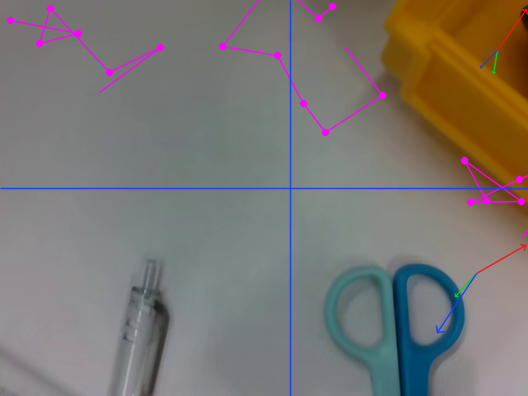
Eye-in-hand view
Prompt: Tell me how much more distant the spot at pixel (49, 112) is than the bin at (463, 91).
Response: Around 5.2 centimeters.

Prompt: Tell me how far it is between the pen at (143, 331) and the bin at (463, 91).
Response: Around 13.8 centimeters.

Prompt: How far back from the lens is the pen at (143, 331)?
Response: Around 18.6 centimeters.

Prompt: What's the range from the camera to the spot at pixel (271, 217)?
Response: Around 20.0 centimeters.

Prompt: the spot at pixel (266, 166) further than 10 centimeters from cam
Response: Yes.

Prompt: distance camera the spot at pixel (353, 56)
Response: Around 21.1 centimeters.

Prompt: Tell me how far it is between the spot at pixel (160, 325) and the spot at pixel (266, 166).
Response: Around 7.4 centimeters.

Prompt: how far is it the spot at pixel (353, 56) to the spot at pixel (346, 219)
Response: Around 6.9 centimeters.

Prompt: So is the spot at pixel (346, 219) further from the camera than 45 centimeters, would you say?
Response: No.

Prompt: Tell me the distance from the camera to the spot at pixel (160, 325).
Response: Around 18.9 centimeters.

